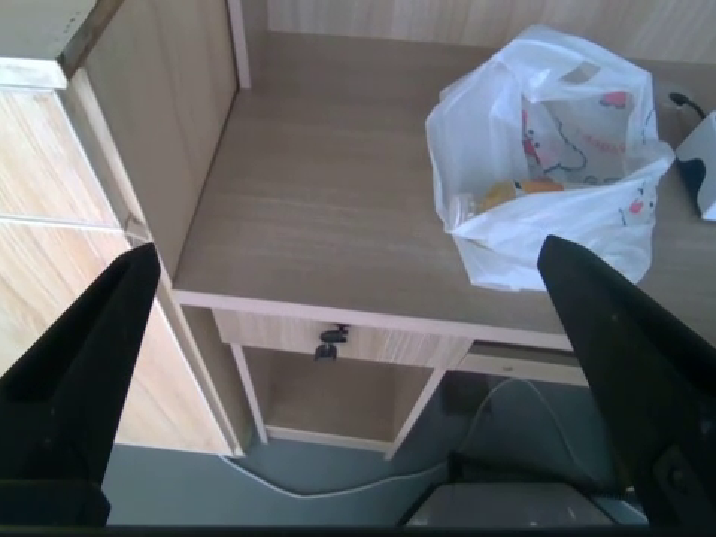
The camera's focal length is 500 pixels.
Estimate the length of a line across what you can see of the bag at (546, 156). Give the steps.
Physical size ~ 24.5 cm
Opposite edges: (433, 164), (672, 149)
Size in the image = sqrt((672 - 433)**2 + (164 - 149)**2) = 239 px
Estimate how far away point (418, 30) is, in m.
0.70
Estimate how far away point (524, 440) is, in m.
1.07
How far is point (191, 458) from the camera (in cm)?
106.2
